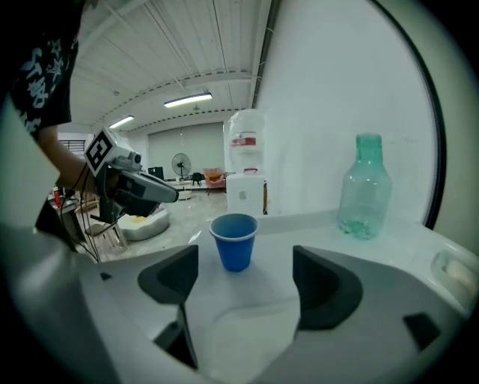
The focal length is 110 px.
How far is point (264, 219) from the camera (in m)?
0.28
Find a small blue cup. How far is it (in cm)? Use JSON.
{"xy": [234, 239], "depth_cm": 13.5}
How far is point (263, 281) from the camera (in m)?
0.13
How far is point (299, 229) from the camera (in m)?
0.27
